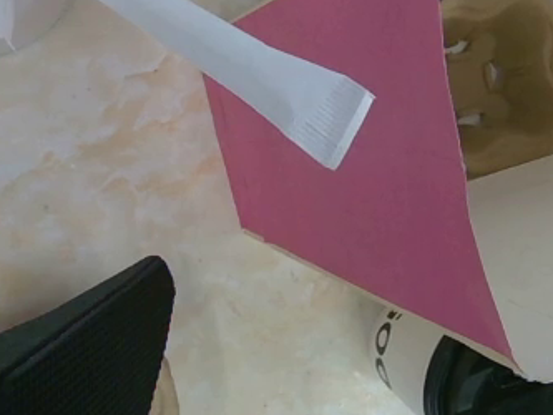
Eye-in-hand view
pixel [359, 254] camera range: 9 inches
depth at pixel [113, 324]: 5 inches
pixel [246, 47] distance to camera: 5 inches
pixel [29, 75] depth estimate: 15 inches
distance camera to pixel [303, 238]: 12 inches
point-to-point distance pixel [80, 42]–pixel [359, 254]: 9 inches
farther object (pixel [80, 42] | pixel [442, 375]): pixel [80, 42]
